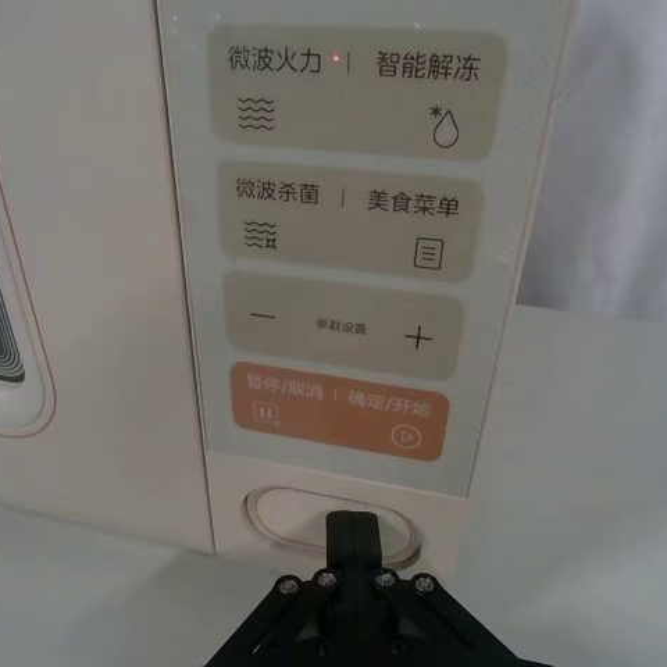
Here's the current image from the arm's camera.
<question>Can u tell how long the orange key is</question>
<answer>5.9 centimetres.</answer>
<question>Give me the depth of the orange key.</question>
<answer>14.7 centimetres.</answer>
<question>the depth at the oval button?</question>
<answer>17.4 centimetres.</answer>
